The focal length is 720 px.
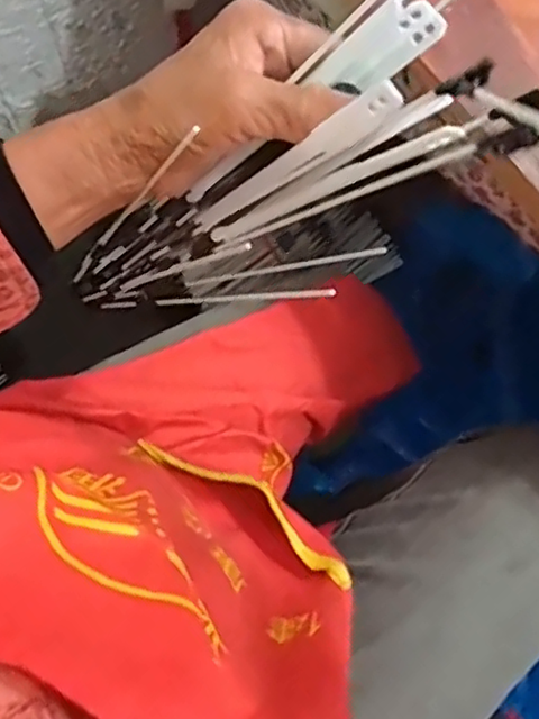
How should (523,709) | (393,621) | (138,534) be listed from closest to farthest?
(138,534)
(393,621)
(523,709)

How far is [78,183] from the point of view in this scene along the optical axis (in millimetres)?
317

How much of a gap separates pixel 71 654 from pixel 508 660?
37.8 centimetres

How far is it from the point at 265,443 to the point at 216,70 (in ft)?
1.10

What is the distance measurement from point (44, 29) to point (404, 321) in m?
0.74

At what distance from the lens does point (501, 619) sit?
0.48 meters

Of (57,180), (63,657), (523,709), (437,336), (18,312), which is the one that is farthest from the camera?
(437,336)

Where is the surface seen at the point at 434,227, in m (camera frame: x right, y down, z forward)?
(0.276, -0.223, 1.196)

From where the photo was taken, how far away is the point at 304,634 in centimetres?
34.8

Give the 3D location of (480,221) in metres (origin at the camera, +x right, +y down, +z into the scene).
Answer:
(0.342, -0.225, 1.159)

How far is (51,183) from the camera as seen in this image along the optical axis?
0.32 meters

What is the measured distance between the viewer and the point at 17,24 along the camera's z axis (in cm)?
68.6

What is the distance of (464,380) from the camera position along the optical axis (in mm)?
1173

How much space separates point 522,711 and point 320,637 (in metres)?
0.85

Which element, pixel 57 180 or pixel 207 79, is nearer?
pixel 207 79

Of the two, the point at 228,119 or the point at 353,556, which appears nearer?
the point at 228,119

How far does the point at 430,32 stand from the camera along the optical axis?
0.29 meters

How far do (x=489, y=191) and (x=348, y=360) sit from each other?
0.19m

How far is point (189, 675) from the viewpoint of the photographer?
0.20 m

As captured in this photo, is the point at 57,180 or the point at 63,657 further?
the point at 57,180

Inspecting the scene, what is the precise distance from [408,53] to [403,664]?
0.37 m

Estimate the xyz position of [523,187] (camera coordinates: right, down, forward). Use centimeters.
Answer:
(21.5, -14.6, 60.0)

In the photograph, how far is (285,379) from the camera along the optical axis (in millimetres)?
590
